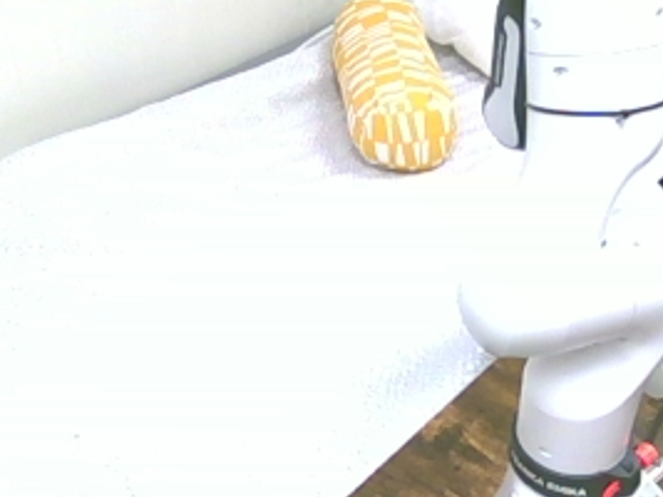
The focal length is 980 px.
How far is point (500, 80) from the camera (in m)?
1.10
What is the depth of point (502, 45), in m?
1.05
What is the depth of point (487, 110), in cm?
115.7
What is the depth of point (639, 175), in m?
1.26
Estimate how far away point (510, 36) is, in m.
1.03
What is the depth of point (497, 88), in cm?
111.2
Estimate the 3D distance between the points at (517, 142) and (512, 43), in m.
0.15
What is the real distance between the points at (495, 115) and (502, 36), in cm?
12.5
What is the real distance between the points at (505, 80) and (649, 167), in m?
0.28
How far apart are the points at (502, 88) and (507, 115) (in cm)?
3.7
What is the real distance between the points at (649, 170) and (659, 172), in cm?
1.4
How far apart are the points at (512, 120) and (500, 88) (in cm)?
4.1
